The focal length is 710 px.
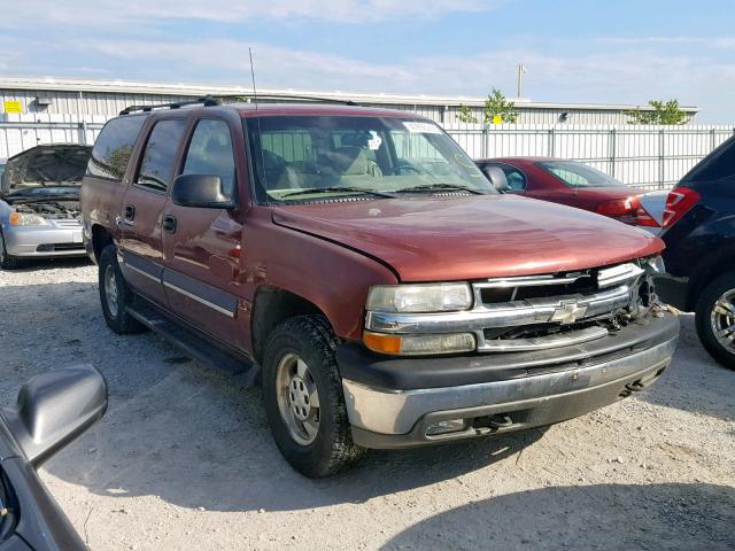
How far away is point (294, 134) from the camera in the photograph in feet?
14.1

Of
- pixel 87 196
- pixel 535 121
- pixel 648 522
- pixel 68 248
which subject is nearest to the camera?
pixel 648 522

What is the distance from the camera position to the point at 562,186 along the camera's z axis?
9.19 metres

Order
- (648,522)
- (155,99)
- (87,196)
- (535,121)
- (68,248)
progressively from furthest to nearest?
(535,121) > (155,99) > (68,248) > (87,196) > (648,522)

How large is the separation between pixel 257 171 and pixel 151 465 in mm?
1706

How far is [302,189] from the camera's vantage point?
4055 millimetres

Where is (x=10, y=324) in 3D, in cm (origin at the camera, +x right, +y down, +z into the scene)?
(-345, 47, 688)

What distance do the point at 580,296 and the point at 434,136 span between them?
6.66 feet

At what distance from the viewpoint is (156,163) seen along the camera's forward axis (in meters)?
5.30

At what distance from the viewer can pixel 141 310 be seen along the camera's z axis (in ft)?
18.8

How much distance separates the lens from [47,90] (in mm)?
24078

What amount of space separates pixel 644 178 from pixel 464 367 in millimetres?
20819

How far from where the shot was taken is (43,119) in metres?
15.2

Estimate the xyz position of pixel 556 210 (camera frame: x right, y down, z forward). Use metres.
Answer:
(1.06, -0.37, 4.01)

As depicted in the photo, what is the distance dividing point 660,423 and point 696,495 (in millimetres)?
898

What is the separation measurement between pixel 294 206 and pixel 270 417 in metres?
1.14

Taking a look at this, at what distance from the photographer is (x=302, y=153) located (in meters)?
4.24

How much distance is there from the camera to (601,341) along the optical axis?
3312 mm

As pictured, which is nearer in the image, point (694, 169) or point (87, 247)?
point (694, 169)

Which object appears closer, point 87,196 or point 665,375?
point 665,375

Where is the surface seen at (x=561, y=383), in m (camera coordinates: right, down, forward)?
(0.84, 0.47, 3.10)

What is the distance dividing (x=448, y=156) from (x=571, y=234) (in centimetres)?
158

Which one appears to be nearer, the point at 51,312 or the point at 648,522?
the point at 648,522
